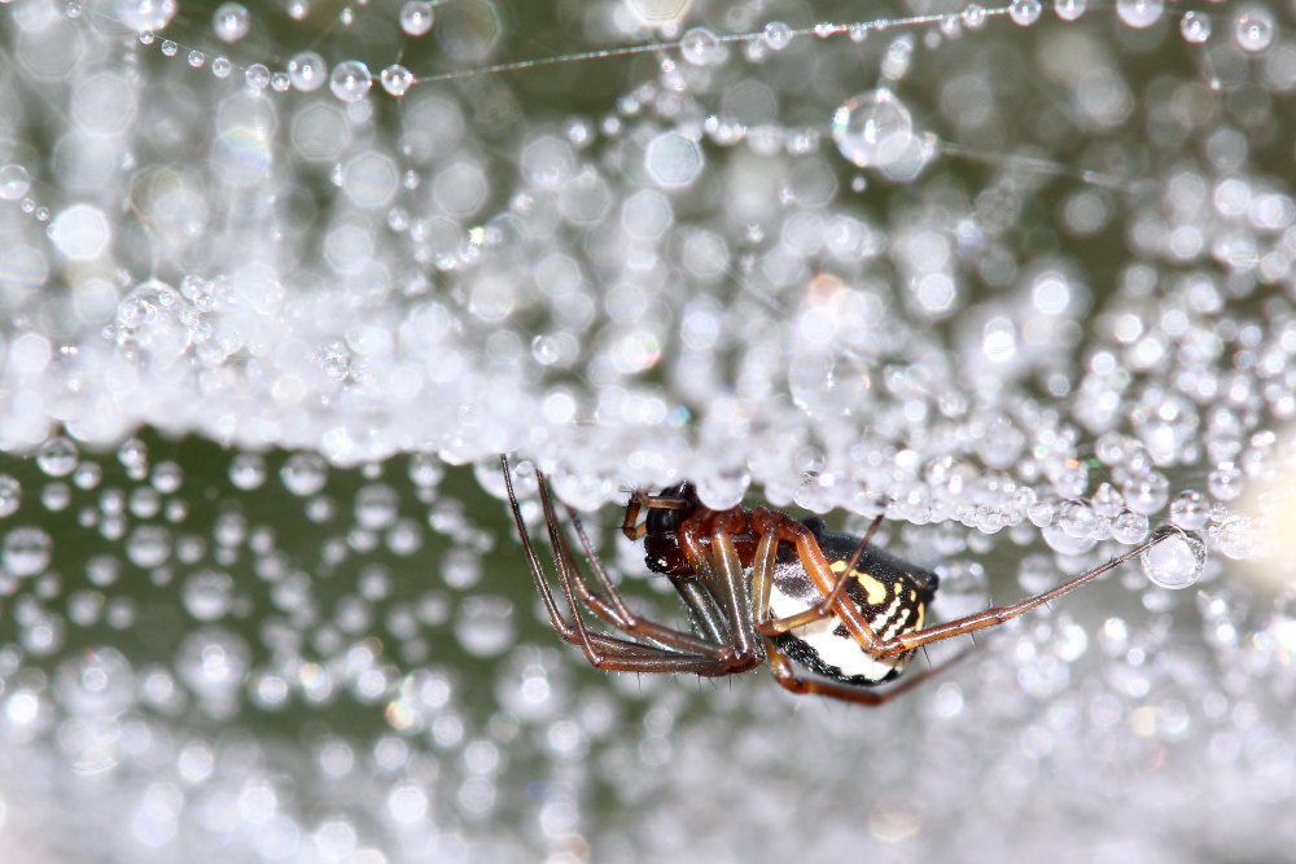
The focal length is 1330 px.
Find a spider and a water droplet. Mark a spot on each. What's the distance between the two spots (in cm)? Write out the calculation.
Spider: at (760, 596), depth ≈ 2.4 cm
Water droplet: at (872, 128), depth ≈ 2.6 cm
Gap in the image plane ≈ 0.9 cm
Depth gap = 2.6 - 2.4 = 0.2 cm
Distance = √(gap in the image plane² + depth gap²) = √(0.9² + 0.2²) = 0.9 cm
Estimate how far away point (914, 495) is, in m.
0.02
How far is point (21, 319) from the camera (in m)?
0.02
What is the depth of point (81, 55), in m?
0.02
